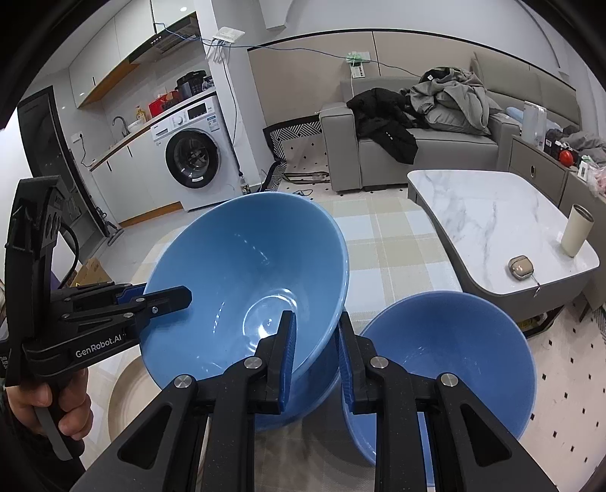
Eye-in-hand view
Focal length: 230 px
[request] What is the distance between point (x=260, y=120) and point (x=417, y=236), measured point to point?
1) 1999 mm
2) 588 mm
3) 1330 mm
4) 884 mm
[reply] 1
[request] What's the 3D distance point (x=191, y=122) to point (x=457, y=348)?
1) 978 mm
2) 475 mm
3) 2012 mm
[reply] 3
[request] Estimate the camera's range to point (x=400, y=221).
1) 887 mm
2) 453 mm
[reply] 2
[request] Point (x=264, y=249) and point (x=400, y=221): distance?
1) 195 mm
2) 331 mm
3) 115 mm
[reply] 2
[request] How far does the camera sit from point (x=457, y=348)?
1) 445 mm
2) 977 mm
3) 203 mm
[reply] 3
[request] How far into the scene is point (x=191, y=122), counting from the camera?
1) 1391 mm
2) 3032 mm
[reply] 1
